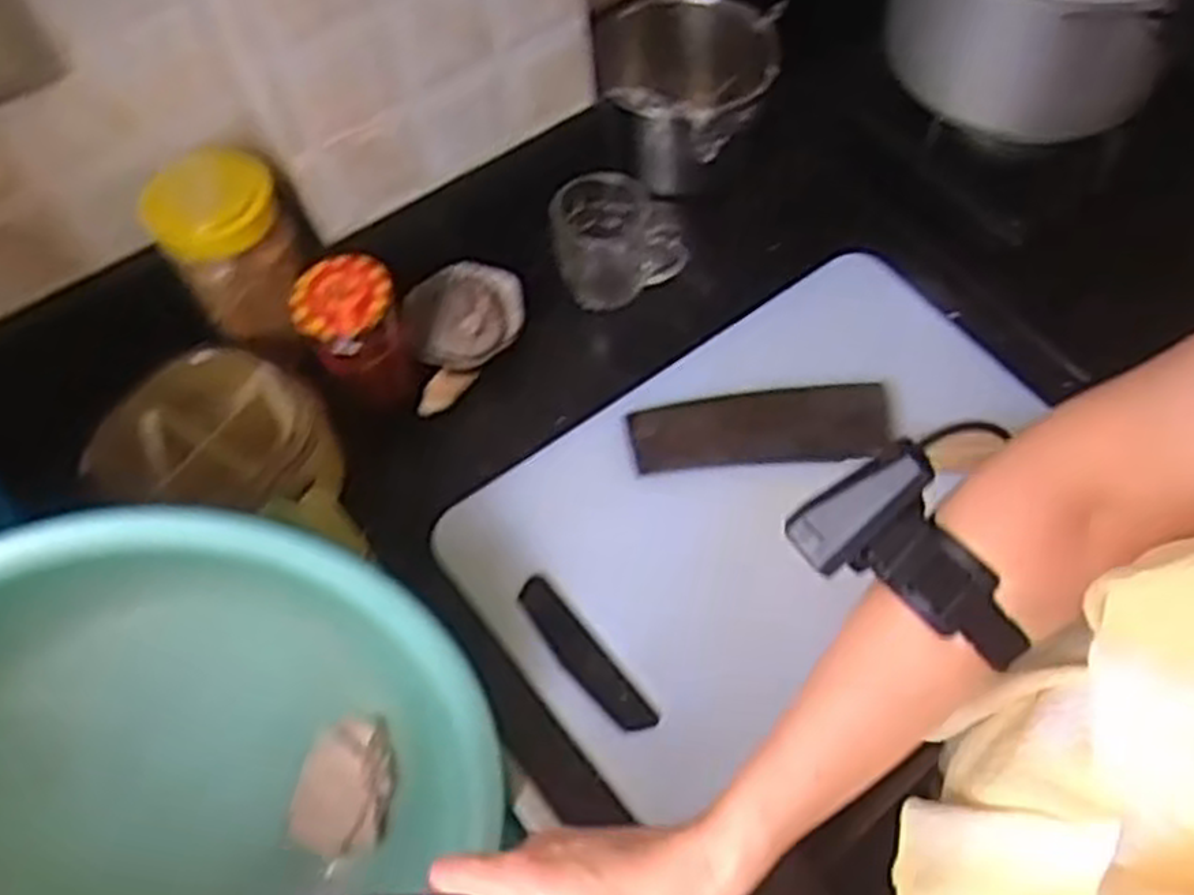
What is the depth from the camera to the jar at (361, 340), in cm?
77.5
